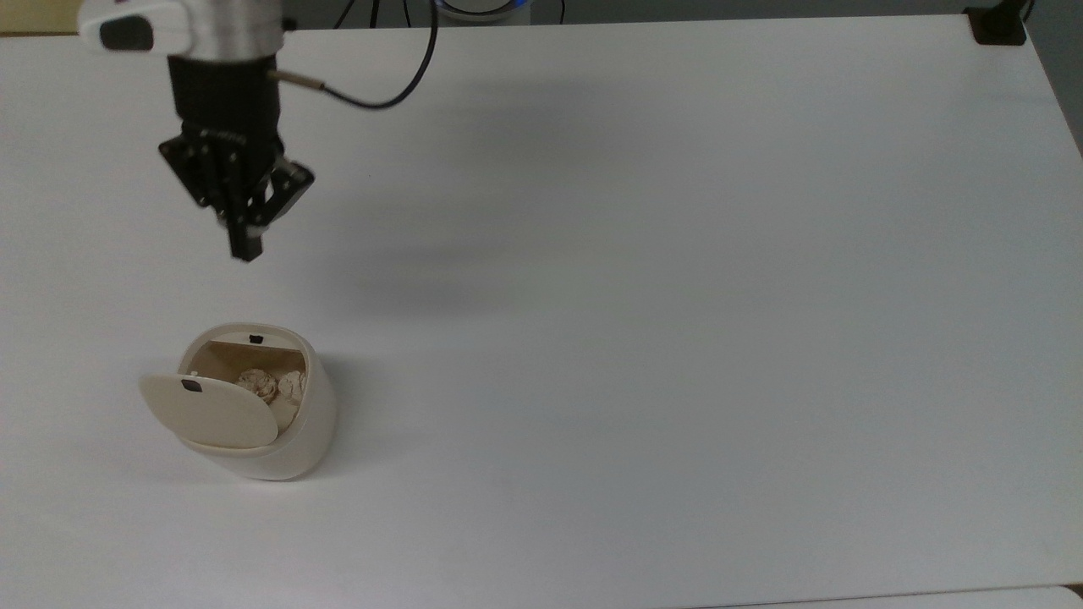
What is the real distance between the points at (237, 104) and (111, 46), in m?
0.082
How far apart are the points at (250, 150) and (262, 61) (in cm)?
6.6
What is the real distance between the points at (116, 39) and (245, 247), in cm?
19.2
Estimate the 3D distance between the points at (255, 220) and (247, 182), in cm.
3.2
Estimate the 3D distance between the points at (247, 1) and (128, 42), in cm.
8.0
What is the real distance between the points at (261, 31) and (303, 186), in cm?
11.8
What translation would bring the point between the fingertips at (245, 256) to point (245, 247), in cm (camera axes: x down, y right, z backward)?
-0.7, 0.6, 1.5
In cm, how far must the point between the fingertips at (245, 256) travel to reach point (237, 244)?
2.0
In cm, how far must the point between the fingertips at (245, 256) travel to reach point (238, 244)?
2.3
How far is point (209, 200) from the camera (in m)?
0.611
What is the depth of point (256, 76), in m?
0.532
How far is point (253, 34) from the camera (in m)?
0.508
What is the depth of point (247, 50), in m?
0.510
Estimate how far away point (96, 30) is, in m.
0.476
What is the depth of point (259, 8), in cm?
50.3
